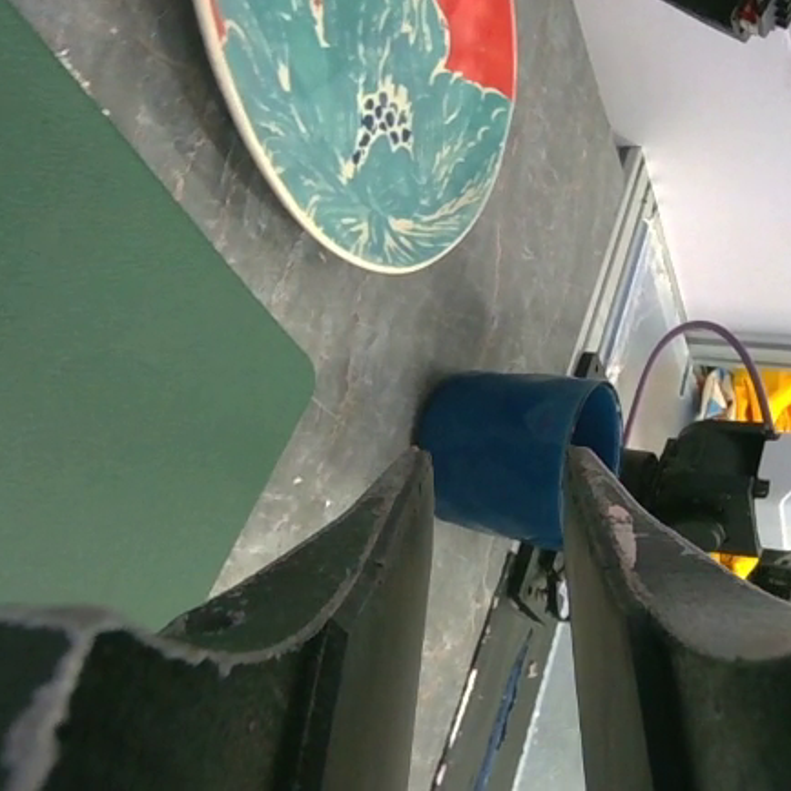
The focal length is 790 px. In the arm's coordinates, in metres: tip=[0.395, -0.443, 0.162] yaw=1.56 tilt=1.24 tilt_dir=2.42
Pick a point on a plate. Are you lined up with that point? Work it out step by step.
Plate: pixel (354, 6)
Spot straight below the gripper: (27, 403)
Gap right in the picture ≈ 0.134 m
Gap up in the picture ≈ 0.145 m
Picture right, in the arm's axes = (cos(yaw), sin(yaw)) = (cos(1.56), sin(1.56)) = (0.011, 1.000)
Picture up, in the arm's axes = (-sin(yaw), cos(yaw)) = (-1.000, 0.011)
Move = gap right × picture right + gap up × picture up = 0.134 × (0.011, 1.000) + 0.145 × (-1.000, 0.011) = (-0.144, 0.136) m
Goal = tip + move = (0.395, -0.443) + (-0.144, 0.136) = (0.251, -0.307) m
Length of the move = √((-0.144)² + 0.136²) = 0.198 m
Lined up (within 0.02 m)? 0.198 ≥ 0.02, so no
